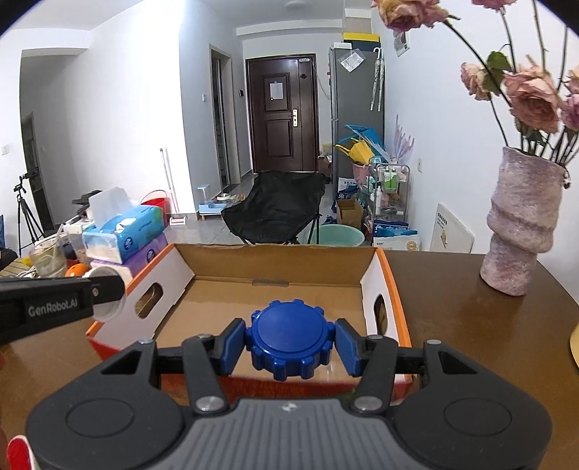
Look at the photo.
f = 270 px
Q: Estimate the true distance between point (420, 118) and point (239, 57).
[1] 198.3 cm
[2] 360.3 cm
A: [2]
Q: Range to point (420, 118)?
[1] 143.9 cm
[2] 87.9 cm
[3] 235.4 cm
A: [1]
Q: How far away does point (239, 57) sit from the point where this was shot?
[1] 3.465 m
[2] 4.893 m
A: [1]
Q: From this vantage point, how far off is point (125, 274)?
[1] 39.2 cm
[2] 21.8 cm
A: [1]
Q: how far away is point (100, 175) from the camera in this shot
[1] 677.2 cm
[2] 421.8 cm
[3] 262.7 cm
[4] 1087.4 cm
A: [3]
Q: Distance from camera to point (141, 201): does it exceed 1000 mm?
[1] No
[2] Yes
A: [2]
